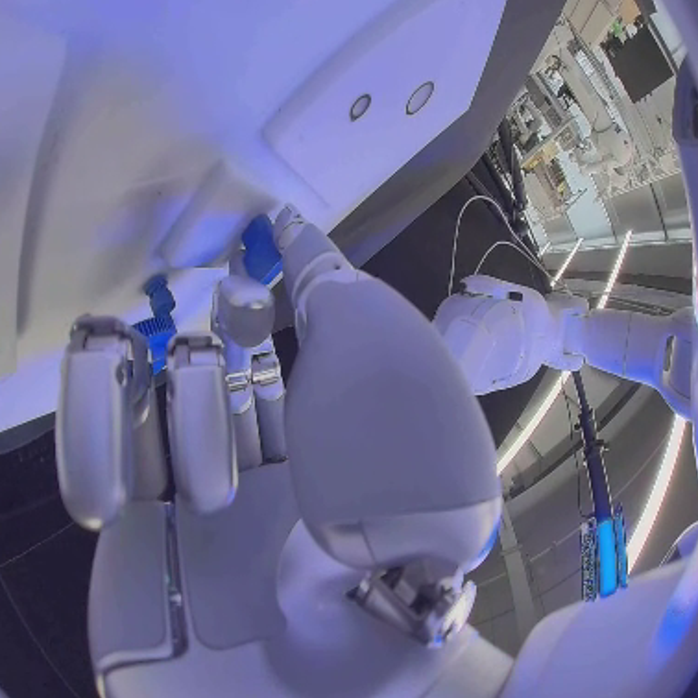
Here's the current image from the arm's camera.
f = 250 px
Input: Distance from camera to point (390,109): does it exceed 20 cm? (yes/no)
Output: No.
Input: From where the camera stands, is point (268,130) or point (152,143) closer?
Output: Point (152,143).
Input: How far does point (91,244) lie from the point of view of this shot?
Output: Roughly 5.4 cm.
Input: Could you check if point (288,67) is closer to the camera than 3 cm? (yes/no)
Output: No.
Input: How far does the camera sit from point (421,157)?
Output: Roughly 22.7 cm.
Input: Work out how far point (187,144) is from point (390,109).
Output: Roughly 10.5 cm.
